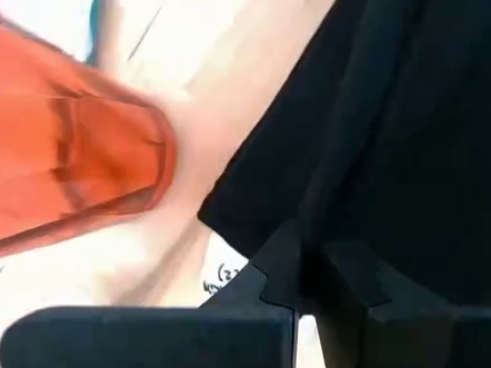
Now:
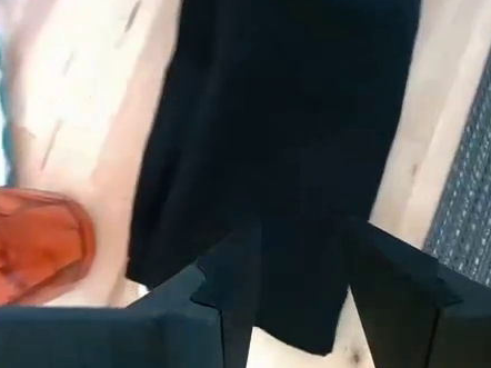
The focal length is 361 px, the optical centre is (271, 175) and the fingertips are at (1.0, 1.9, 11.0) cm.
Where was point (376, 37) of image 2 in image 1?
out of view
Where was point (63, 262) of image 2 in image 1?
[132, 186]
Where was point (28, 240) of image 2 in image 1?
[97, 142]
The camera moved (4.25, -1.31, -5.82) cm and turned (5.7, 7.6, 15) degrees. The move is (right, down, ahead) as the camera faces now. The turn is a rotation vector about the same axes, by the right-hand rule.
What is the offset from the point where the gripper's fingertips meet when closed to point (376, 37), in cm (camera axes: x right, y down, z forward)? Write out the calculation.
Match in image 1: out of view, so can't triangulate
Estimated depth ≈ 18.7 cm
Right of the camera = (x − centre x) × depth / focal length = (376 − 271) × 18.7 / 361 = 5.4 cm
Down from the camera = (y − centre y) × depth / focal length = (37 − 175) × 18.7 / 361 = -7.1 cm
Offset = (right, down, depth) − fingertips = (5.4, -7.1, 18.7) − (1.0, 1.9, 11.0) = (4.4, -9.0, 7.7) cm
Would closing now pinch that exact spot? no
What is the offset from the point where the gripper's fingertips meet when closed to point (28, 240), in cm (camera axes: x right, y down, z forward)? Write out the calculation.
Match in image 1: (97, 142)
Lens distortion: small
Without the rotation = (97, 142) rotated by (-5.7, -7.6, -15) degrees = (35, 233)
Disparity in x = 35 − 28 = 7 px, too small to triangulate
Estimated depth ≈ 16.3 cm
Right of the camera = (x − centre x) × depth / focal length = (28 − 271) × 16.3 / 361 = -11.0 cm
Down from the camera = (y − centre y) × depth / focal length = (240 − 175) × 16.3 / 361 = 2.9 cm
Offset = (right, down, depth) − fingertips = (-11.0, 2.9, 16.3) − (1.0, 1.9, 11.0) = (-12.0, 1.0, 5.3) cm
Would closing now pinch that exact spot? no
